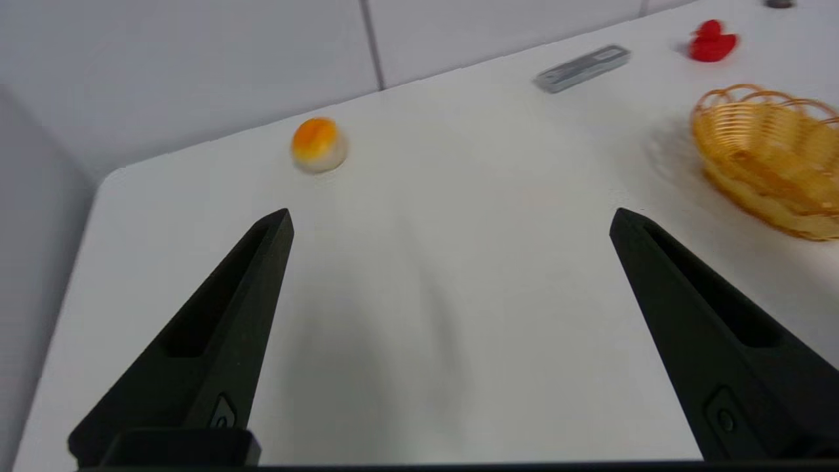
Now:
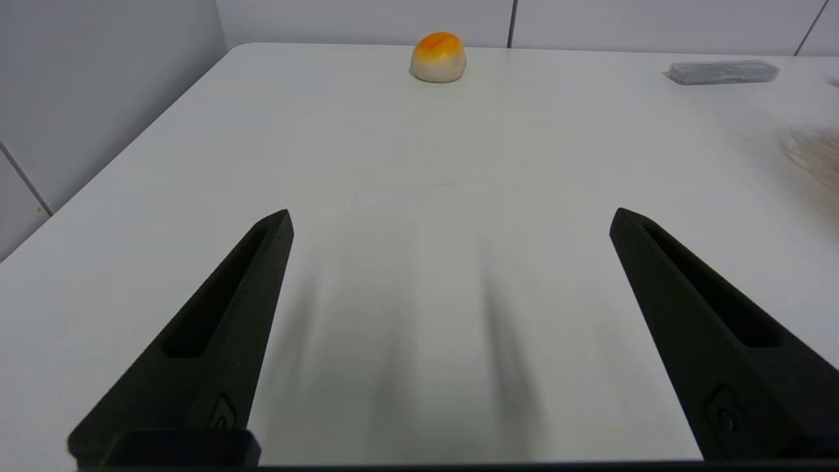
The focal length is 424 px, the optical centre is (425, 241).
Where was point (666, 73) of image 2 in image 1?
[534, 82]
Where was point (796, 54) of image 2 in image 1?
[641, 13]
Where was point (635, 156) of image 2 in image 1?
[529, 214]
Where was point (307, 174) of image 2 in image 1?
hidden
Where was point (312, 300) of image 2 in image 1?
out of view
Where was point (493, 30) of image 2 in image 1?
[361, 78]
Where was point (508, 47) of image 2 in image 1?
[381, 89]
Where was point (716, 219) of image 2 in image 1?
[609, 275]
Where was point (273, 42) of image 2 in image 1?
[139, 158]
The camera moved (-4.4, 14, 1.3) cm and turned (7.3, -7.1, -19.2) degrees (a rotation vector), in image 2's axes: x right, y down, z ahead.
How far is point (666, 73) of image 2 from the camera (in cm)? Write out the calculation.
In image 1: (534, 82)
Lens distortion: small
With the camera's turn undone = (534, 82) rotated by (-7.3, 7.1, 19.2) degrees = (625, 188)
Shift in y = 188 - 73 = 115 px
Pixels from centre = 188 - 241 = -53 px
Depth = (focal length * move down - pixels from centre * move ahead) / shift = (424 * 14 - (-53) * 1.3) / 115 = (5936 - (-68.9)) / 115 = 6004.9 / 115 = 52.2 cm
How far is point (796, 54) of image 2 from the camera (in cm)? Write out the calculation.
In image 1: (641, 13)
Lens distortion: small
With the camera's turn undone = (641, 13) rotated by (-7.3, 7.1, 19.2) degrees = (757, 155)
Shift in y = 155 - 54 = 101 px
Pixels from centre = 155 - 241 = -86 px
Depth = (focal length * move down - pixels from centre * move ahead) / shift = (424 * 14 - (-86) * 1.3) / 101 = (5936 - (-111.8)) / 101 = 6047.8 / 101 = 59.9 cm
